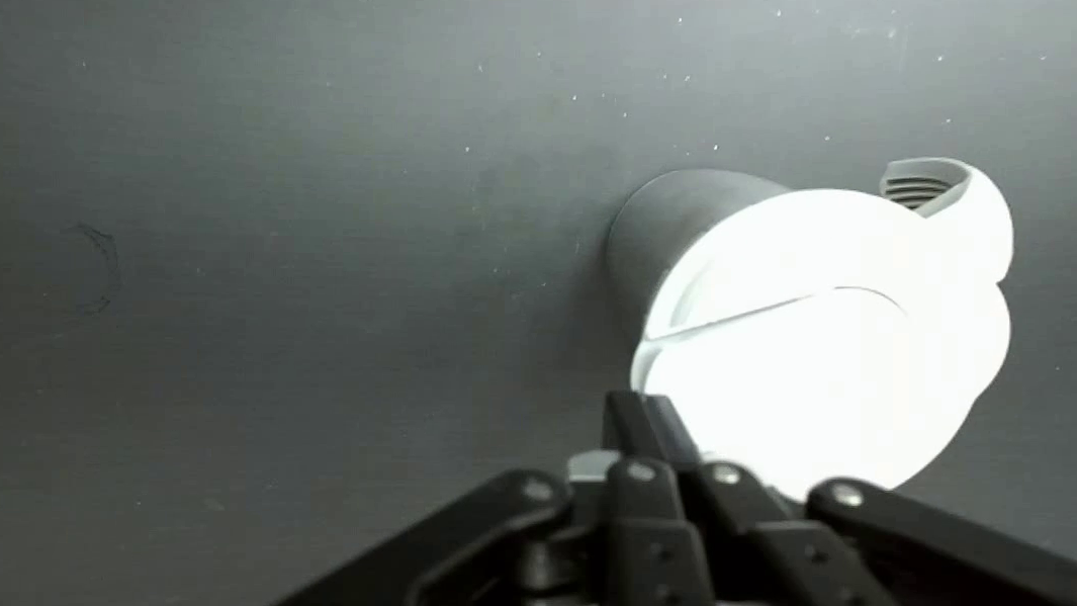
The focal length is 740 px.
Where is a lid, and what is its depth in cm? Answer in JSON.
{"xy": [828, 358], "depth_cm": 18.5}
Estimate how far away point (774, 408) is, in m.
0.189
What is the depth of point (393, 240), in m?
0.440
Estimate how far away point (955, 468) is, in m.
0.445
